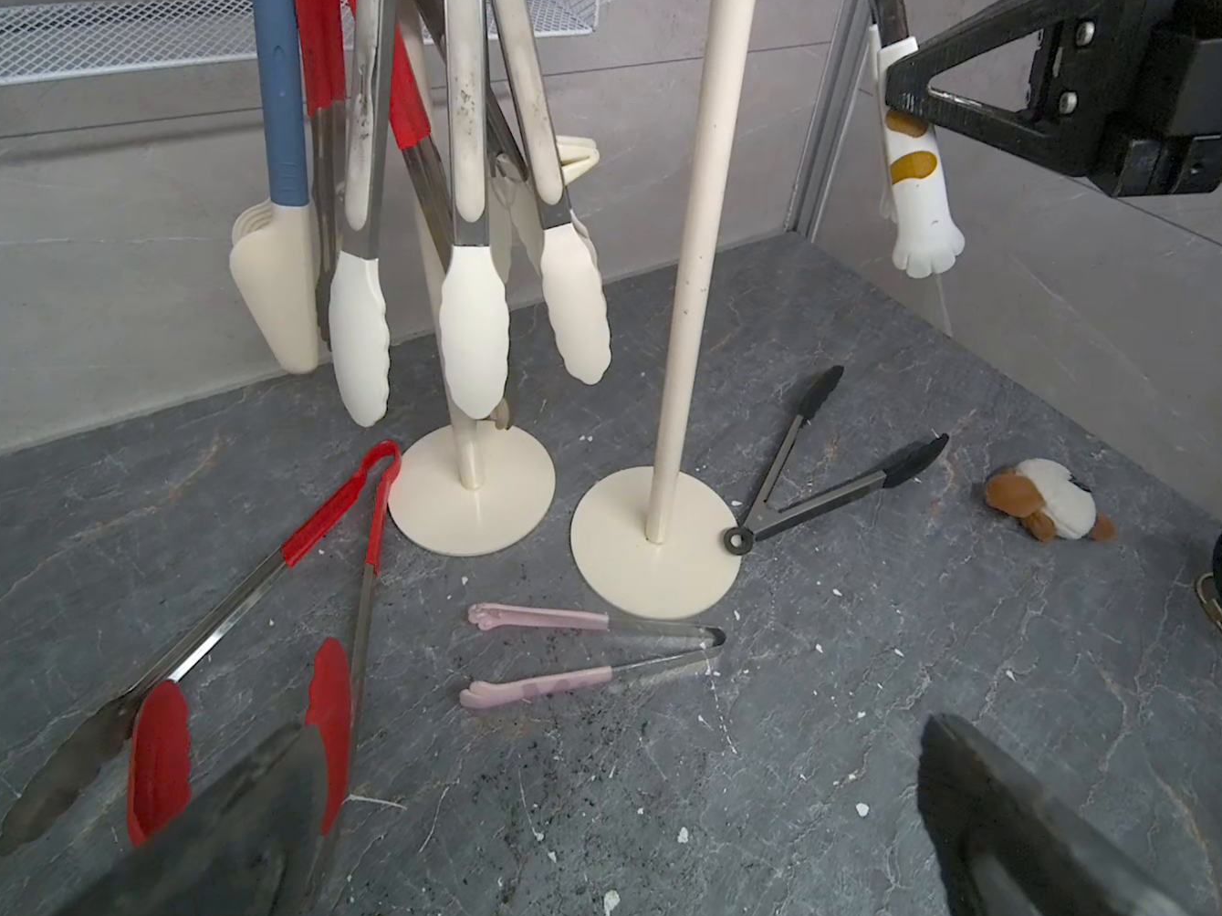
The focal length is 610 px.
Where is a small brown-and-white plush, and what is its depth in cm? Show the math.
Pixel: (1032, 491)
Edge pixels: (1033, 535), (1072, 479)
Size in pixels = sqrt((1072 - 1033)^2 + (535 - 479)^2) = 68 px
True size: about 5.8 cm
Depth = focal length * true size / size in pixels = 610 * 5.8 / 68 = 52.0 cm
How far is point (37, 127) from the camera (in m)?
0.439
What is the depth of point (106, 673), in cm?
40.2
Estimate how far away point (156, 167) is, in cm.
48.6
